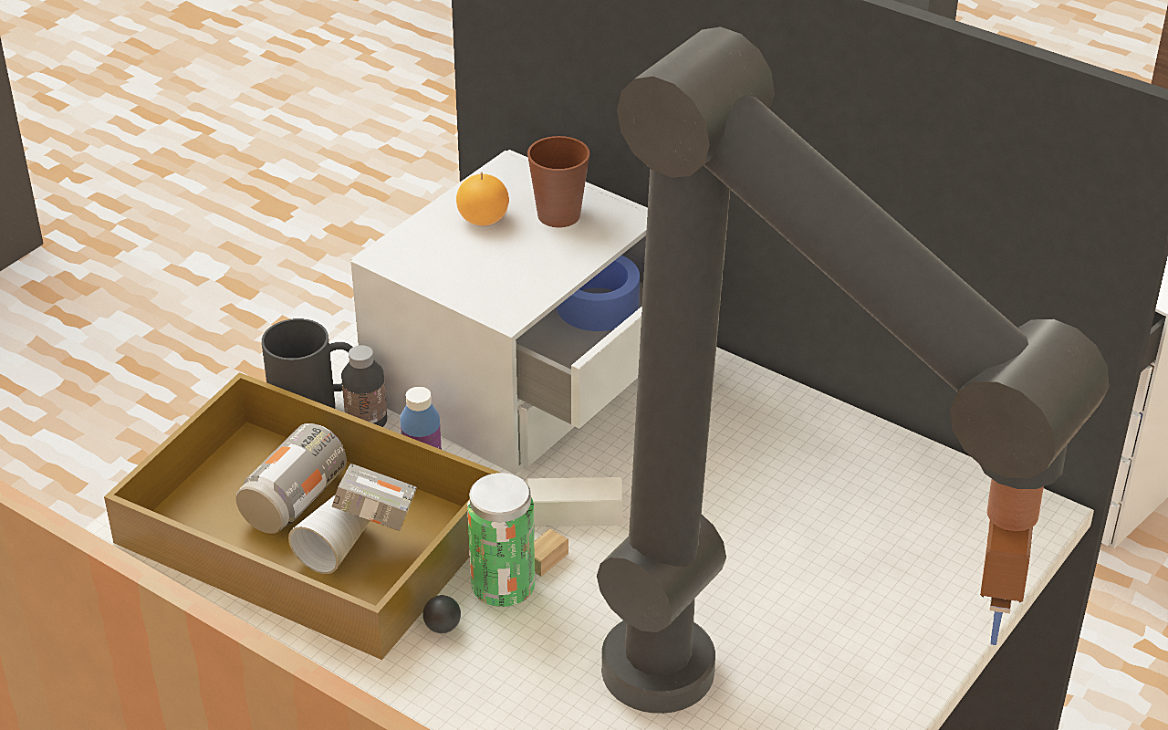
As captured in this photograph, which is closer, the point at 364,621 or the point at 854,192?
the point at 854,192

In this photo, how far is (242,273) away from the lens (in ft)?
14.171

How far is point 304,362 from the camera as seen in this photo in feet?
8.011

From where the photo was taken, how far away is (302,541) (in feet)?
7.592

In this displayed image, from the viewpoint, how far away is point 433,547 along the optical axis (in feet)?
7.340

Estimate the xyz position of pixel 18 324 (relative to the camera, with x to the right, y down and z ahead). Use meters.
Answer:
(-1.190, -0.085, 4.178)

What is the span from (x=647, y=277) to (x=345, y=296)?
2498 millimetres

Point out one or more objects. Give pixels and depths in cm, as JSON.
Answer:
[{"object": "mug", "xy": [301, 359], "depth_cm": 243.8}, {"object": "block", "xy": [577, 501], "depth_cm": 234.6}]

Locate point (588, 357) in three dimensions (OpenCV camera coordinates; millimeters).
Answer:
(5, -9, 2296)

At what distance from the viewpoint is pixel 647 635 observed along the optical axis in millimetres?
2106

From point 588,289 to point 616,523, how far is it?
337 mm

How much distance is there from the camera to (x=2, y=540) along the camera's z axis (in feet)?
5.921

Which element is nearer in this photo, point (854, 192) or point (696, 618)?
point (854, 192)

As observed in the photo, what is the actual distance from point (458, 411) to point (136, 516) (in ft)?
1.350

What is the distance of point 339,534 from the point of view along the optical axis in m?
2.278

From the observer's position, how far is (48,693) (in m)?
1.925

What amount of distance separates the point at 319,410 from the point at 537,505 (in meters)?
0.301

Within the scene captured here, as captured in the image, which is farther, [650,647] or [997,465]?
[650,647]
